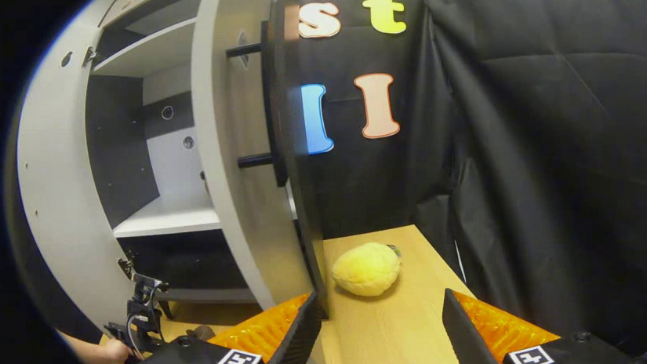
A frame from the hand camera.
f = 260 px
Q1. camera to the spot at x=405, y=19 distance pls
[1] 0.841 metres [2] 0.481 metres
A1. [1] 0.841 metres

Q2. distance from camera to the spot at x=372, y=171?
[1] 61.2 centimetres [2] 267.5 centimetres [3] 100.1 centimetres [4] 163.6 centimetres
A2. [3] 100.1 centimetres

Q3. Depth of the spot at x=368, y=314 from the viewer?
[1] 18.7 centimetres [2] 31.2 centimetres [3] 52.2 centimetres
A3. [3] 52.2 centimetres

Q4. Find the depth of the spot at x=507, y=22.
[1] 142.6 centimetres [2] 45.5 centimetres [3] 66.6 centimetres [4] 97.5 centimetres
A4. [2] 45.5 centimetres

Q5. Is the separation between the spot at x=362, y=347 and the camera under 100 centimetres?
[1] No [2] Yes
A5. [2] Yes

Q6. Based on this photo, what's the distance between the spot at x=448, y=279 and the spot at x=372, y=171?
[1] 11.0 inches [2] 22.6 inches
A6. [2] 22.6 inches

